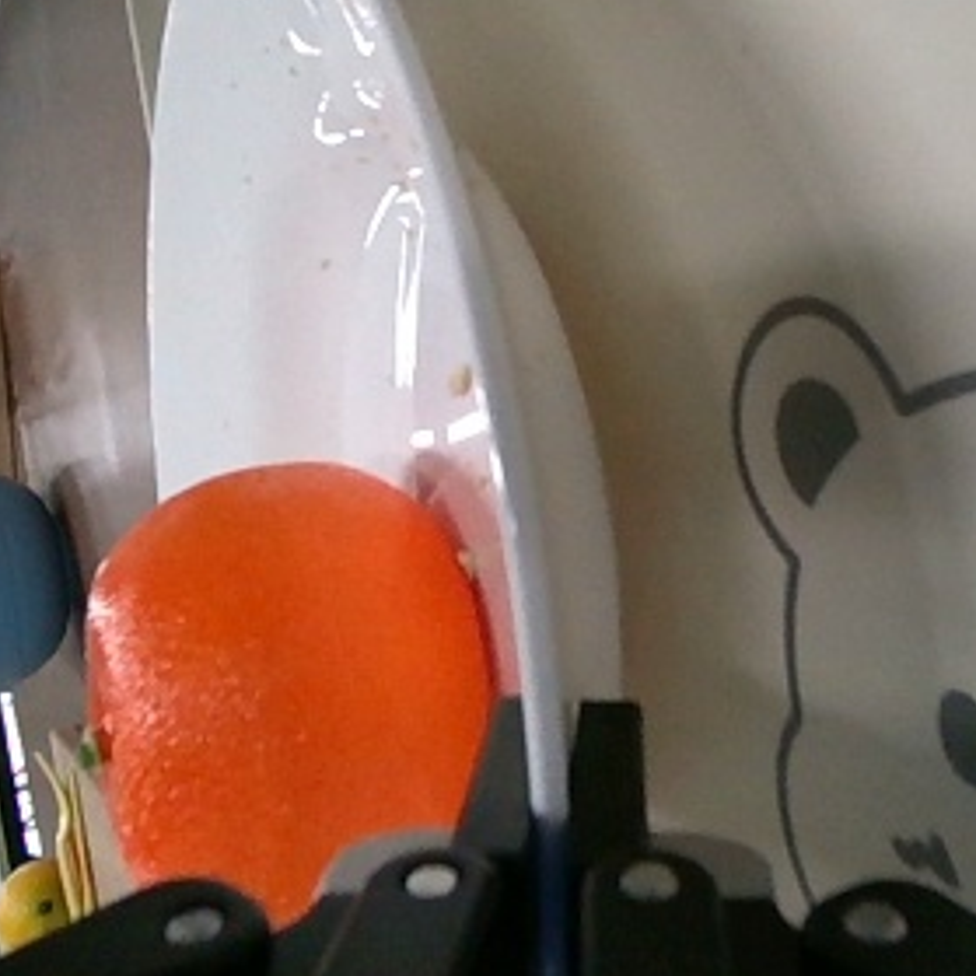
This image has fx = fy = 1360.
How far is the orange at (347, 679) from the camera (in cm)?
20.5
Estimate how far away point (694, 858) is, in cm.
13.1
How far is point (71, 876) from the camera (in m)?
0.814
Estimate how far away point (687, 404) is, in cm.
19.0
